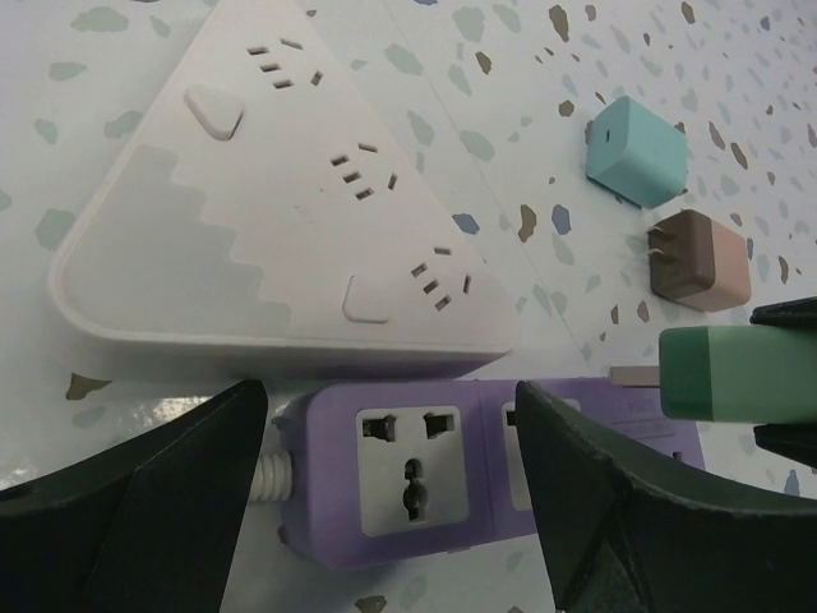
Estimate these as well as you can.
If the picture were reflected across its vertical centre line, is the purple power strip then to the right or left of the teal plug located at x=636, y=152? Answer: right
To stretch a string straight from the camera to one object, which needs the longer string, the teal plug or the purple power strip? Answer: the teal plug
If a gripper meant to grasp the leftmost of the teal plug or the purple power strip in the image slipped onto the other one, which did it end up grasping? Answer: the teal plug
